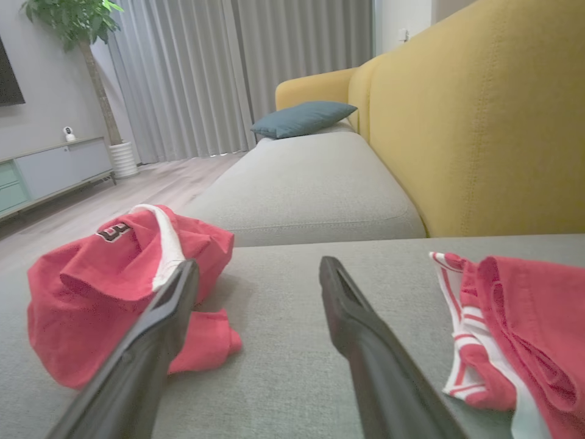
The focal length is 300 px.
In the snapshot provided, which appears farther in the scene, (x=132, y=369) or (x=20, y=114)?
(x=20, y=114)

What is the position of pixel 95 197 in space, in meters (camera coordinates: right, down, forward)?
(-1.757, -0.201, 2.506)

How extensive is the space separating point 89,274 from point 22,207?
8.142 feet

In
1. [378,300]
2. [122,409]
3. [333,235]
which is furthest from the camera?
[333,235]

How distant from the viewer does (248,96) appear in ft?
11.774

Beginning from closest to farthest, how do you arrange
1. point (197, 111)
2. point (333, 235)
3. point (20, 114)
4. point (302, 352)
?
point (302, 352), point (333, 235), point (20, 114), point (197, 111)

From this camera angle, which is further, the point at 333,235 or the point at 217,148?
the point at 217,148

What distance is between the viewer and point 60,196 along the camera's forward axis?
2681mm

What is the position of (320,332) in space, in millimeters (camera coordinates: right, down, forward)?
(23, 92, 242)

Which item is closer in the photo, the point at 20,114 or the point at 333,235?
the point at 333,235

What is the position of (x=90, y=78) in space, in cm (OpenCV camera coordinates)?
(-217.4, -152.9, 308.6)

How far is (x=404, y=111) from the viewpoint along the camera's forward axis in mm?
797

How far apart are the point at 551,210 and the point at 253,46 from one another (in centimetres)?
357.2

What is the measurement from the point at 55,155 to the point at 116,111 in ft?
4.765

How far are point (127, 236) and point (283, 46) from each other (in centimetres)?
367.5

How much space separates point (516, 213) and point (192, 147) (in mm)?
3817

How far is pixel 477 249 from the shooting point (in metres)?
0.369

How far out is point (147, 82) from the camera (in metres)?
3.564

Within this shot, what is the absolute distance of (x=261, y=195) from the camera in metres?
0.696

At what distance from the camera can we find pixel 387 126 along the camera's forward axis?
1.050 meters

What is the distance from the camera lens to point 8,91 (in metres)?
2.112

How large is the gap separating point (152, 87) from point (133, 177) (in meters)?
1.215

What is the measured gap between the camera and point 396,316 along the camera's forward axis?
25.5cm
